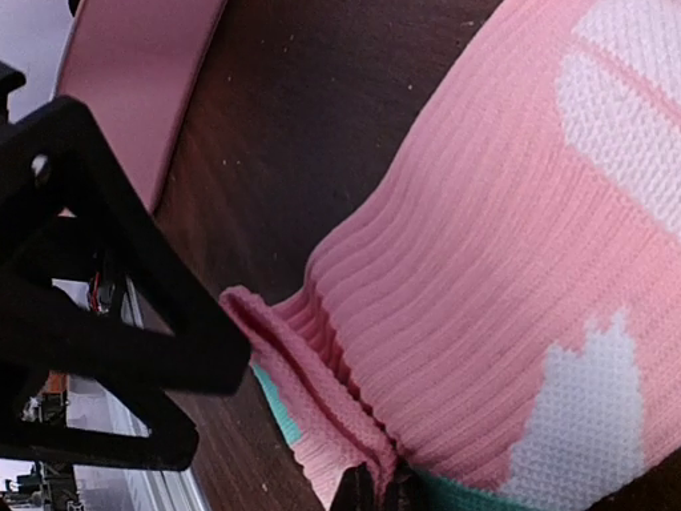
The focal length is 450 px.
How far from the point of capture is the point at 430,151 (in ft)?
0.299

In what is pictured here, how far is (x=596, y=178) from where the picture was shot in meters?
0.060

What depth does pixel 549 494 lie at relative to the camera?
6.2cm

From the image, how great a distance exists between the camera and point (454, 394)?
0.260 feet

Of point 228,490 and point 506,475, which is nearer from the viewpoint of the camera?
point 506,475

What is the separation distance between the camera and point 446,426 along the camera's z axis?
0.079 m

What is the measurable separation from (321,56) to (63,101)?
0.089m

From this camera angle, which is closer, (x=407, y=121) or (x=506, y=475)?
(x=506, y=475)

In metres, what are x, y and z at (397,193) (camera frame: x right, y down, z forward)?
(0.012, -0.014, 0.099)

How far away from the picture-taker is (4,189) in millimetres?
75

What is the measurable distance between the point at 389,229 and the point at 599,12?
0.062 m

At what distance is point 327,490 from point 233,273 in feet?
0.329

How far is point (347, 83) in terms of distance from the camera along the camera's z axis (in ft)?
0.433

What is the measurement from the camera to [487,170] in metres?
0.078

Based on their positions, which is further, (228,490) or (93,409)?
(93,409)

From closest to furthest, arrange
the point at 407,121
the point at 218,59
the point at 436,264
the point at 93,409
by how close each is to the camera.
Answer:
the point at 436,264 < the point at 407,121 < the point at 218,59 < the point at 93,409

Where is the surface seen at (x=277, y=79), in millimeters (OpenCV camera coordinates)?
(-26, -70, 169)

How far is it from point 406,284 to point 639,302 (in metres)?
0.048

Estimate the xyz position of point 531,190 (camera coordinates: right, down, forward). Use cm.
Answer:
(3.2, -1.1, 7.0)

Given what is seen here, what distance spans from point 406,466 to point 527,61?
8.2 cm

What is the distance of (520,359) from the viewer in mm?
70

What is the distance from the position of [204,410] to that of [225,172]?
107 mm

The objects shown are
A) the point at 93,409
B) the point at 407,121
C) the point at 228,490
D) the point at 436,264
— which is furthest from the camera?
the point at 93,409
